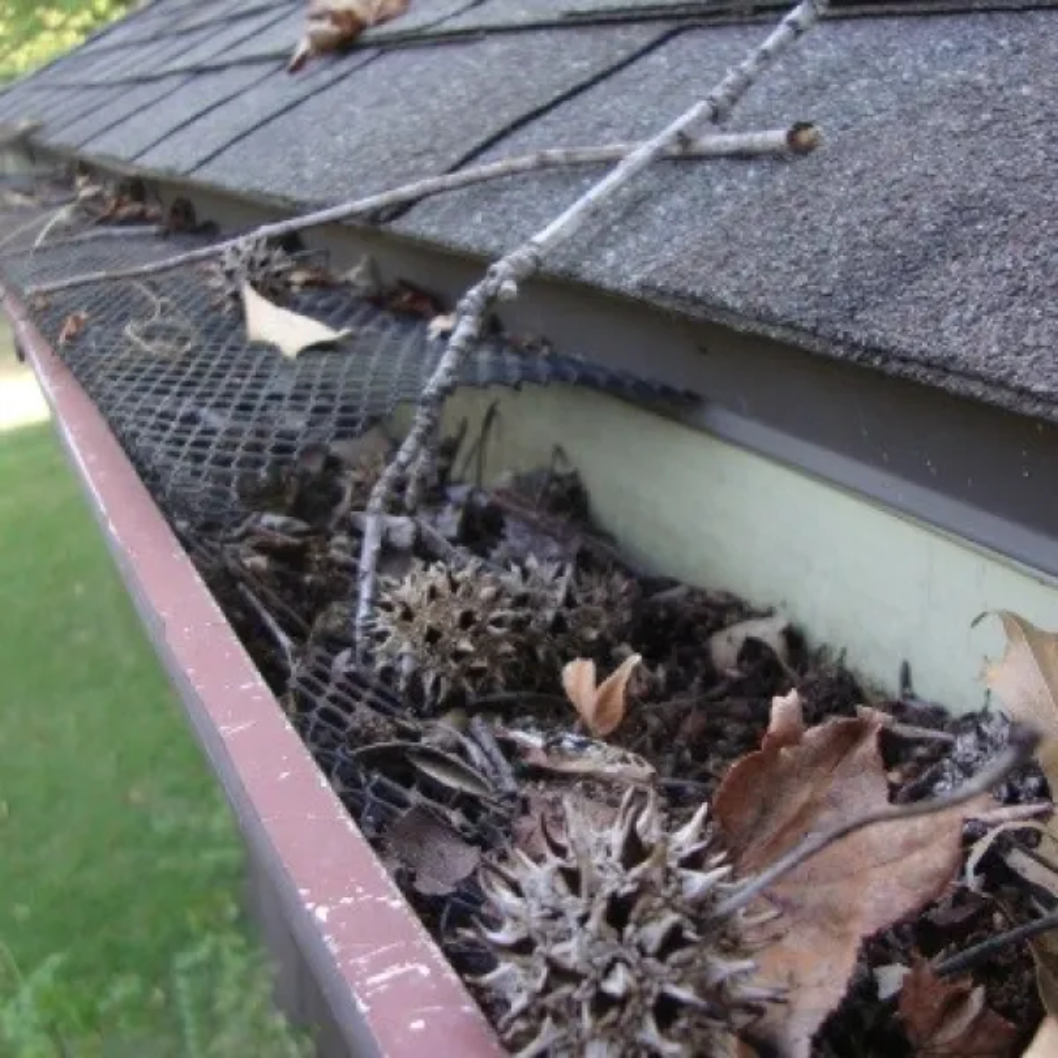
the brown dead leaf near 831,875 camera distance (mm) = 294
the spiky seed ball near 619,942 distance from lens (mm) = 274
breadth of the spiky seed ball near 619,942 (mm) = 35
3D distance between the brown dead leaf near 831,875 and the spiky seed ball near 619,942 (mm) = 34
